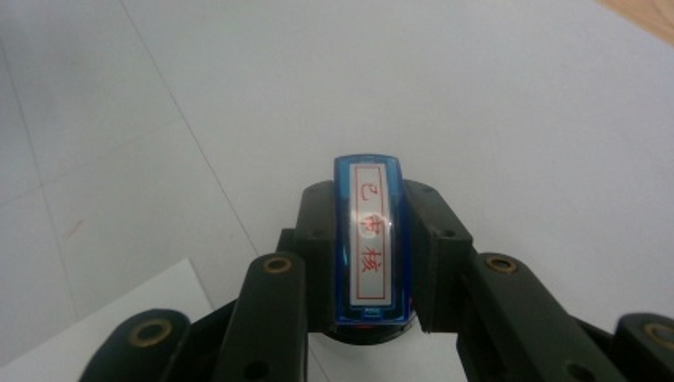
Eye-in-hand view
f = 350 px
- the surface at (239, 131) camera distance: 22.0cm
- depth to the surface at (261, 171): 20.6cm
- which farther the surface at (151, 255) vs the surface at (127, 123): the surface at (127, 123)
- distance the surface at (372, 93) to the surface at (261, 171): 9.0cm
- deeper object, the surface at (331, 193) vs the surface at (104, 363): the surface at (331, 193)
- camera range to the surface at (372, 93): 22.9cm
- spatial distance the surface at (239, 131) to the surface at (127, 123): 7.7cm
